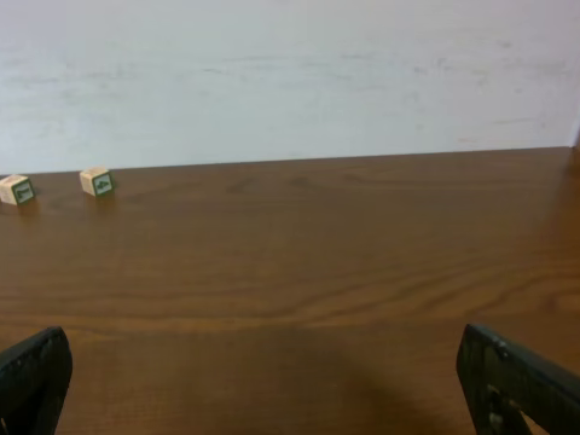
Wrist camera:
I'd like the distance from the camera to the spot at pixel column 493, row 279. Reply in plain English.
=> Looks like 0.380 m.
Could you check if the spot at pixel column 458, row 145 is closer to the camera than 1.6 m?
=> Yes.
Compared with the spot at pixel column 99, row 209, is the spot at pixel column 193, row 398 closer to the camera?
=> Yes.
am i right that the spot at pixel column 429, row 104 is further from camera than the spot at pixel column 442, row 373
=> Yes.
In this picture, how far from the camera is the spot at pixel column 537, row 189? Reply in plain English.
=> Around 0.545 m.
